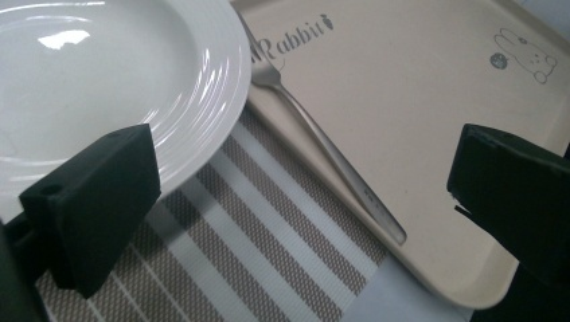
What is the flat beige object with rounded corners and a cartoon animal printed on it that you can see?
It is a tray.
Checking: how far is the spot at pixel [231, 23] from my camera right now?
approx. 18 cm
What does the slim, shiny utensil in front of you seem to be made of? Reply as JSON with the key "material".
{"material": "metal"}
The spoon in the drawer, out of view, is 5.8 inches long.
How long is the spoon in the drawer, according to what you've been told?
The spoon in the drawer is 5.8 inches long.
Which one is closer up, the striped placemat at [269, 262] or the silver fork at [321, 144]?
the striped placemat
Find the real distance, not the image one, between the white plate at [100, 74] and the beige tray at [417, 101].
approx. 23 cm
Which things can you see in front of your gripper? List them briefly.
Plate, fork, tray, striped placemat
